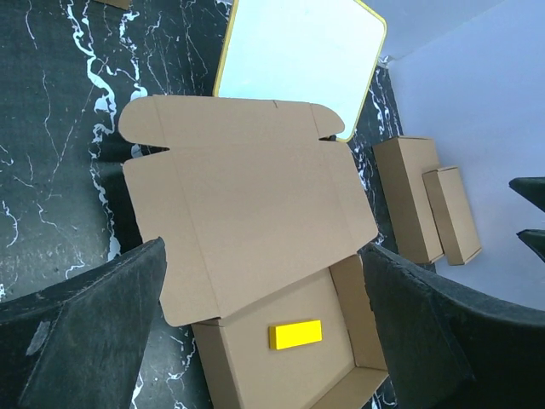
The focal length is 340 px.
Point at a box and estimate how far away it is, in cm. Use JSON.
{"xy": [444, 183], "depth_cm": 69.5}
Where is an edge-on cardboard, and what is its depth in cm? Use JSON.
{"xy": [258, 208], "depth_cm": 40.0}
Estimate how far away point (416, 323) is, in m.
0.10
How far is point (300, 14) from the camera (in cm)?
44.8
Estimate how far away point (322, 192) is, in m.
0.48
